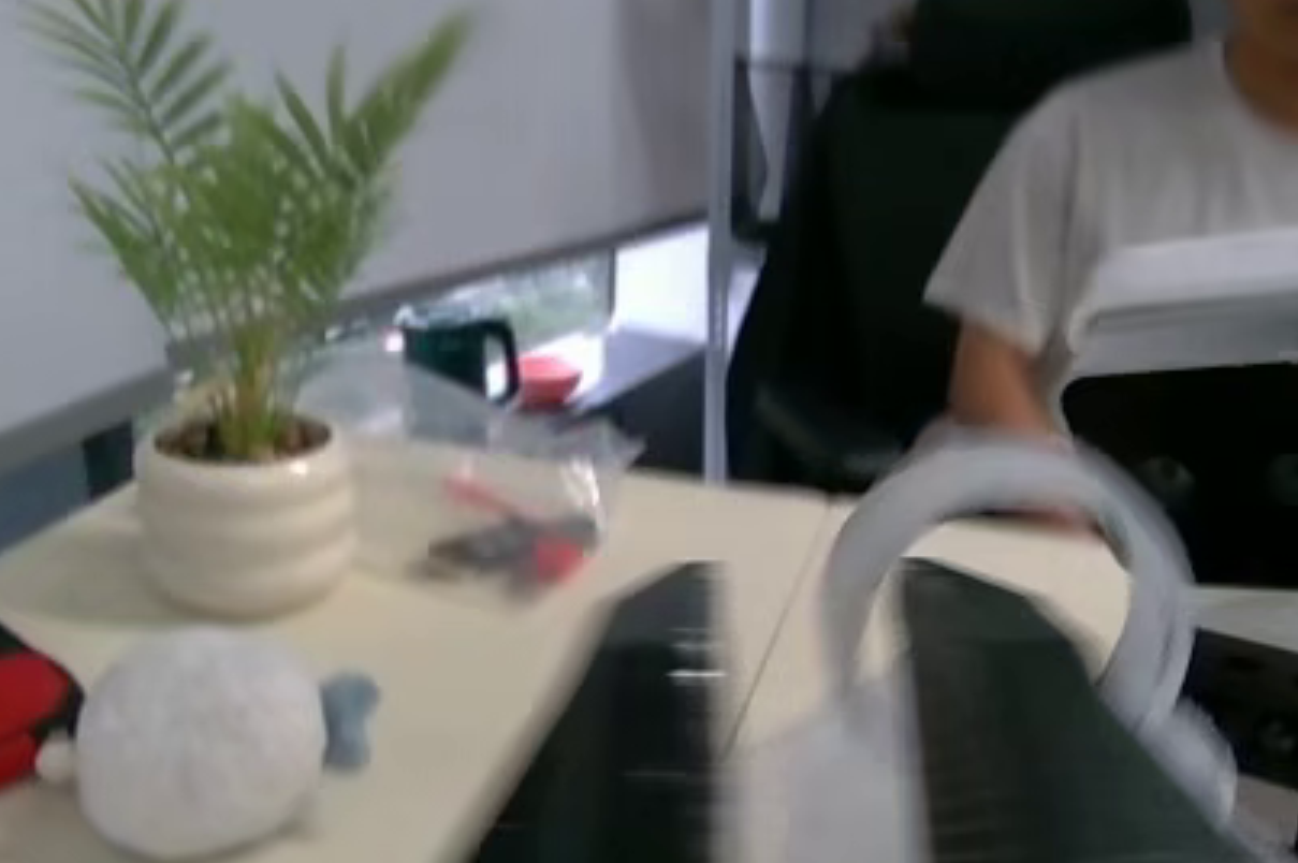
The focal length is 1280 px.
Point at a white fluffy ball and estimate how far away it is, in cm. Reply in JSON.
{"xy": [204, 732], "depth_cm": 39.3}
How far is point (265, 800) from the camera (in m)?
0.400
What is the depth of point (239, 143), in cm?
50.6
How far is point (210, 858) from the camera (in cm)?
41.4
